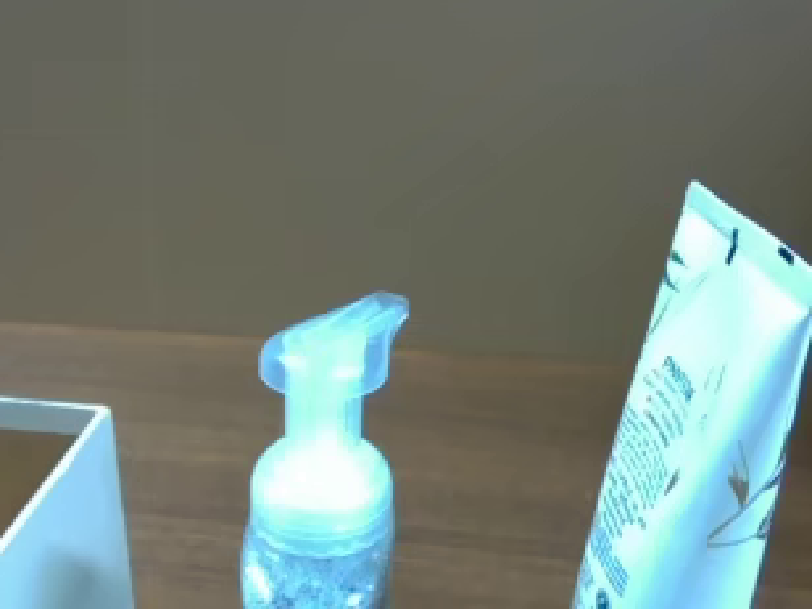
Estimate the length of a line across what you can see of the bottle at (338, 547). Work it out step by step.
Physical span: about 4.3 cm
Opposite edges: (245, 542), (390, 551)
Span in pixels = sqrt((390 - 245)^2 + (551 - 542)^2) = 145 px
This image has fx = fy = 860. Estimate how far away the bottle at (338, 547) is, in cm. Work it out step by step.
Distance from the camera = focal length * physical span / span in pixels = 860 * 4.3 / 145 = 25.5 cm
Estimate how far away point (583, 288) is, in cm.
60.9
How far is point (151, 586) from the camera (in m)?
0.393
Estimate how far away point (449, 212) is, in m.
0.594
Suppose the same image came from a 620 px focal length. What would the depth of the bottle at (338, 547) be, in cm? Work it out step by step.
Distance from the camera = focal length * physical span / span in pixels = 620 * 4.3 / 145 = 18.4 cm
